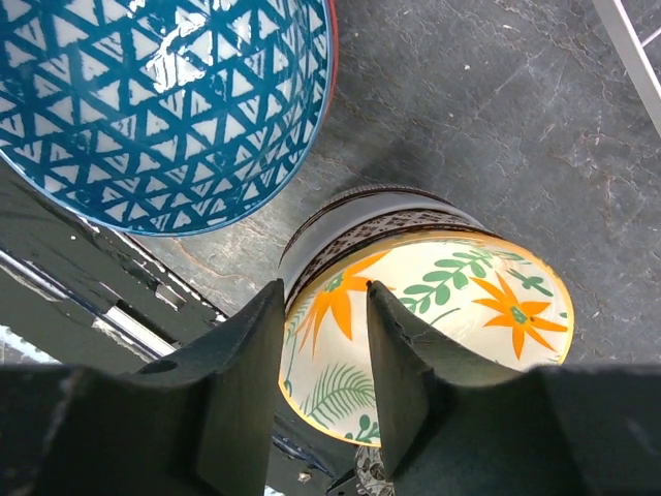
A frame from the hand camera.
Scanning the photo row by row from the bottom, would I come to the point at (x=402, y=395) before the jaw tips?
Yes

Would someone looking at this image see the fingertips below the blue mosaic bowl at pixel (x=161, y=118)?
Yes

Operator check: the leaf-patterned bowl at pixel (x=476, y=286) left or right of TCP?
Right

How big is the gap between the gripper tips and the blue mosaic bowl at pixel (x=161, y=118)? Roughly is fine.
0.10m

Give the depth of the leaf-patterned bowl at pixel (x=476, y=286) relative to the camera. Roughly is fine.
0.19m

